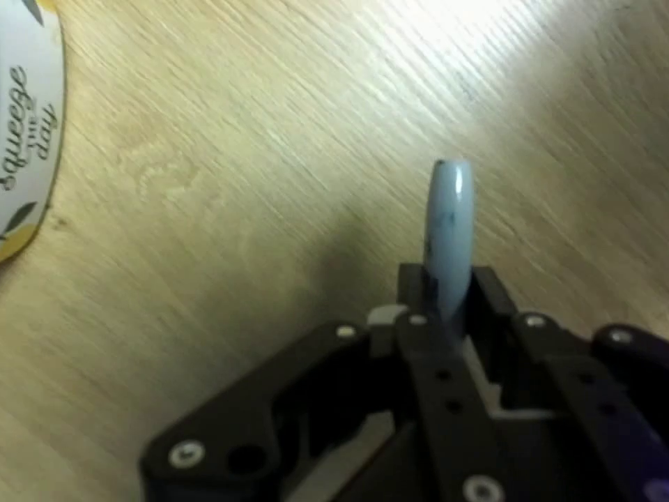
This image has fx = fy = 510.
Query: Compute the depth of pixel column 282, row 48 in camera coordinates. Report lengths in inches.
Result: Around 9.9 in.
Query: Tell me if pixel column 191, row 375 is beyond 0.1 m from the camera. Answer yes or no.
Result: Yes.
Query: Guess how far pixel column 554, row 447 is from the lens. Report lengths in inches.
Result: Around 3.4 in.
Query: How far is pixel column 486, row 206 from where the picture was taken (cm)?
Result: Around 26.4 cm.
